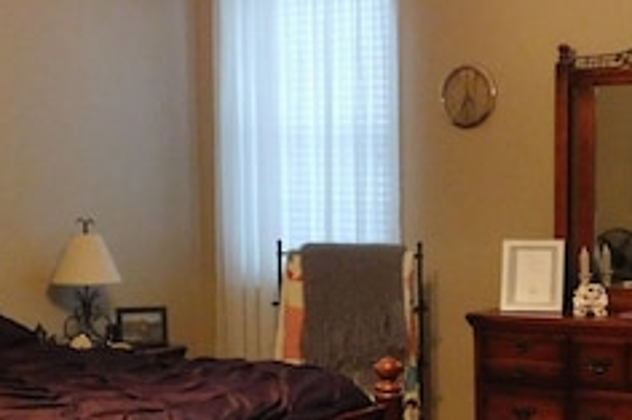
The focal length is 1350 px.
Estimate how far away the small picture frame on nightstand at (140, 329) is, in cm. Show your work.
Opposite edges: (112, 327), (168, 327)
True size ≈ 24.5 cm
Size in pixels = 168 - 112 = 56 px
Distance = focal length × true size / size in pixels = 1350 × 24.5 / 56 = 590.6 cm
